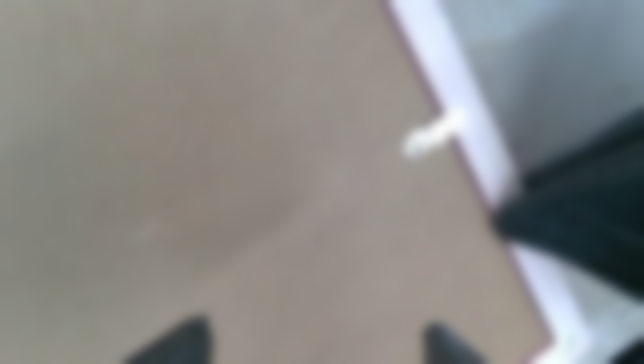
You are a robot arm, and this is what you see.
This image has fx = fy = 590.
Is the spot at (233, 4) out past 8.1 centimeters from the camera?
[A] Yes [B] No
[A] Yes
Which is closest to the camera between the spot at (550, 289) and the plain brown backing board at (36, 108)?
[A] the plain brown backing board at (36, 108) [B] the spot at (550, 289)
[A] the plain brown backing board at (36, 108)
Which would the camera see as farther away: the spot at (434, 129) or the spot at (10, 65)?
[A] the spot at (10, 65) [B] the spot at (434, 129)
[B] the spot at (434, 129)
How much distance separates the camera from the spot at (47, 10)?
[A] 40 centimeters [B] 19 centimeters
[B] 19 centimeters
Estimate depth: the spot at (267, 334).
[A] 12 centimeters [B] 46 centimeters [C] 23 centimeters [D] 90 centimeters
[C] 23 centimeters
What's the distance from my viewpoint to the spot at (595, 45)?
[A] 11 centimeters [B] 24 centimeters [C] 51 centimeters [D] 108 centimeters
[B] 24 centimeters
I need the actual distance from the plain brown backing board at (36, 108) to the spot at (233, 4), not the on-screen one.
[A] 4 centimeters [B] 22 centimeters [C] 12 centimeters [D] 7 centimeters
[D] 7 centimeters
